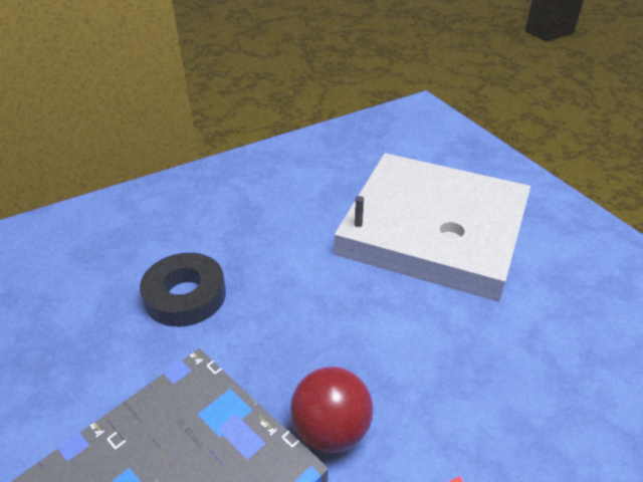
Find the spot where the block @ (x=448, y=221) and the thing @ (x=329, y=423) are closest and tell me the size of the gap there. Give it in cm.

~14 cm

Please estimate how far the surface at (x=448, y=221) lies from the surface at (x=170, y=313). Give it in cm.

~26 cm

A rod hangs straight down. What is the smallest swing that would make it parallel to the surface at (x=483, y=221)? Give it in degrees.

~90 degrees

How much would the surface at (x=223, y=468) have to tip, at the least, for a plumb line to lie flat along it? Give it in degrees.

~90 degrees

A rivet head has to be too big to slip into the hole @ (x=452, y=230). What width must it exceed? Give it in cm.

~2 cm

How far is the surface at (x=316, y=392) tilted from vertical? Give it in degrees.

~68 degrees

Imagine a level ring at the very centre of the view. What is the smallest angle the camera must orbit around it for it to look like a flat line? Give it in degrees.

~42 degrees

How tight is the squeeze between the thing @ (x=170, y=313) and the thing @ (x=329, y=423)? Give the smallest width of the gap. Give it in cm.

~12 cm

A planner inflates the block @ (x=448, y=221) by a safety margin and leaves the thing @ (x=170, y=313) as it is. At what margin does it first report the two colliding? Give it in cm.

~11 cm

